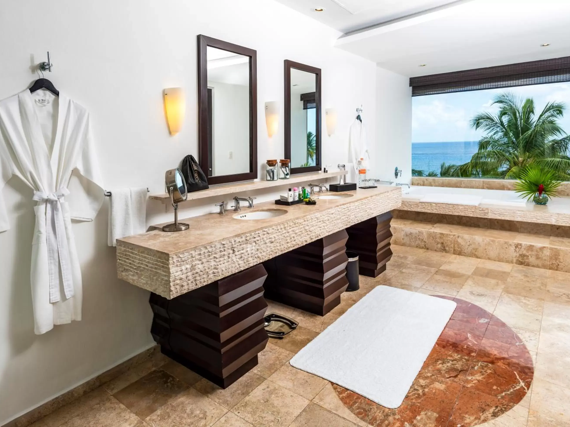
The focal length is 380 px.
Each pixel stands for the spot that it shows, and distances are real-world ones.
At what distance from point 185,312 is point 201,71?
156cm

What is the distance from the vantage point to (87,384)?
6.86ft

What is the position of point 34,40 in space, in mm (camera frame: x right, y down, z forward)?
(-1175, -813, 1777)

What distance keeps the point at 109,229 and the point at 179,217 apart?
534 millimetres

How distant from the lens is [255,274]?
86.5 inches

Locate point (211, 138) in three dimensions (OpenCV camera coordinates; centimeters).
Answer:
(-52, -53, 265)

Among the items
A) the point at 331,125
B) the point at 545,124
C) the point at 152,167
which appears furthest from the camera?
the point at 545,124

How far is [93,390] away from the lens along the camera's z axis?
2.11 m

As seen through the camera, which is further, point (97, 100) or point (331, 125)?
point (331, 125)

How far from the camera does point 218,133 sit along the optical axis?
2.70 metres

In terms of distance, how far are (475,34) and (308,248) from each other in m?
2.78

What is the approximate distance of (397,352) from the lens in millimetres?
2400

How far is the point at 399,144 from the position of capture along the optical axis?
6262 mm

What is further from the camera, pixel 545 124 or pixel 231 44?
pixel 545 124

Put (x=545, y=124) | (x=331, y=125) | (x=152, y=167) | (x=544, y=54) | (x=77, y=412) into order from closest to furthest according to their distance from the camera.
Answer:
1. (x=77, y=412)
2. (x=152, y=167)
3. (x=331, y=125)
4. (x=544, y=54)
5. (x=545, y=124)

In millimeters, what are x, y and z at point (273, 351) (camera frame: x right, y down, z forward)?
(-74, 899, 2457)

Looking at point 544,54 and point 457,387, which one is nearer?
point 457,387

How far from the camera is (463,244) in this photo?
449 centimetres

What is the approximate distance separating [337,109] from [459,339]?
2.60m

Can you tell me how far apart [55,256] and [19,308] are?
0.30 metres

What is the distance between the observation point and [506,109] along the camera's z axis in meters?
7.66

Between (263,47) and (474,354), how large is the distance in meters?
2.70

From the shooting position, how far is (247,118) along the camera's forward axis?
2.91 metres
